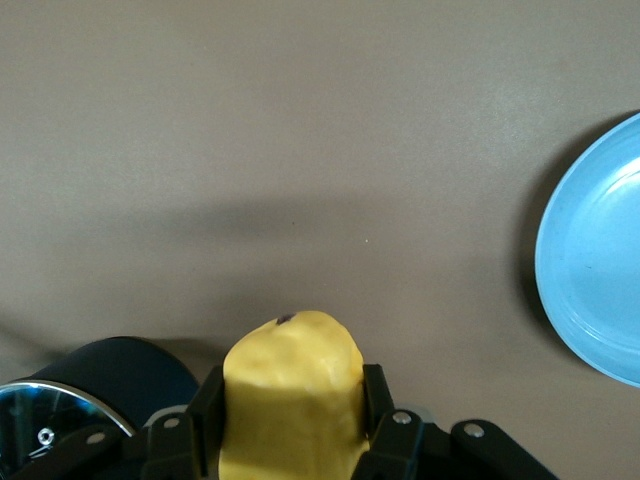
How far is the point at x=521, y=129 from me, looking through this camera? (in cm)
It's about 27.0 cm away.
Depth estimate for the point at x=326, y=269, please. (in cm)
Around 30.7 cm.
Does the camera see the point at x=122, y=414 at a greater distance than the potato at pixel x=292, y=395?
Yes
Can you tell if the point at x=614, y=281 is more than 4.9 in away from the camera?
Yes
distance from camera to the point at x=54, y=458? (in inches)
Roughly 3.8 in.
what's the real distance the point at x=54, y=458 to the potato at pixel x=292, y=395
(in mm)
About 68 mm.
